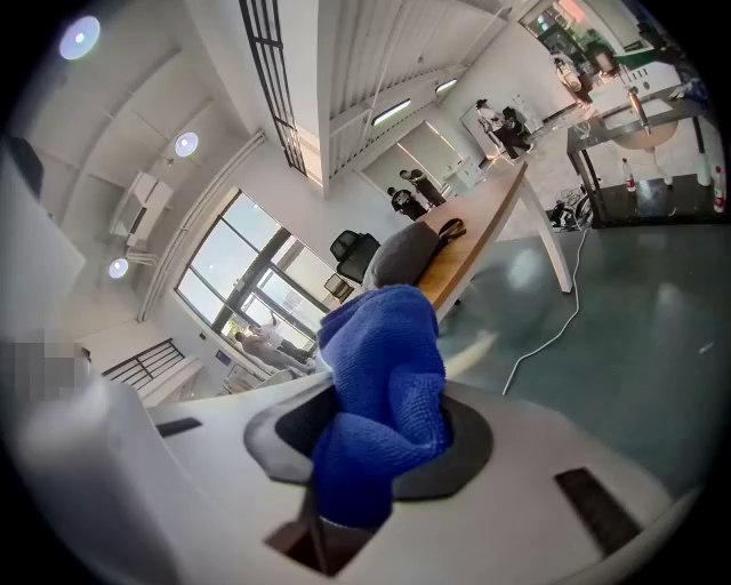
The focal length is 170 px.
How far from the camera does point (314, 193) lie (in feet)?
12.634

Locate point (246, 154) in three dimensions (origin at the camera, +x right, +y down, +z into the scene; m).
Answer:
(-2.990, -3.319, 3.154)

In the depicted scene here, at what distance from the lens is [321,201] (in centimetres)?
390.1

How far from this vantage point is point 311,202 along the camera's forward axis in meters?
3.879

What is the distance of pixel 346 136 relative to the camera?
2.755 metres

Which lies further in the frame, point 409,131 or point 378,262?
point 409,131

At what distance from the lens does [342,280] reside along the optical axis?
430.3 cm

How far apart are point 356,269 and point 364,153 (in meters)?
3.925

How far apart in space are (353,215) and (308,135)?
2.199 metres

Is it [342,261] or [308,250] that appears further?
[308,250]

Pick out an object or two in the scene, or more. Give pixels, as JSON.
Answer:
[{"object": "crumpled blue terry cloth", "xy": [383, 400]}]

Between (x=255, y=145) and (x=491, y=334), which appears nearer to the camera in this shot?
(x=491, y=334)

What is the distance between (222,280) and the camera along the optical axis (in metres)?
4.038

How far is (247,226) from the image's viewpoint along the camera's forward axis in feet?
13.167

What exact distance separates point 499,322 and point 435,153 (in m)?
5.290

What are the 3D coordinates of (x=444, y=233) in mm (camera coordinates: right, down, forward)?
(294, -206, 606)

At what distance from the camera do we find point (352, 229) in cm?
408.9

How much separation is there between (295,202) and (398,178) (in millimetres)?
2700
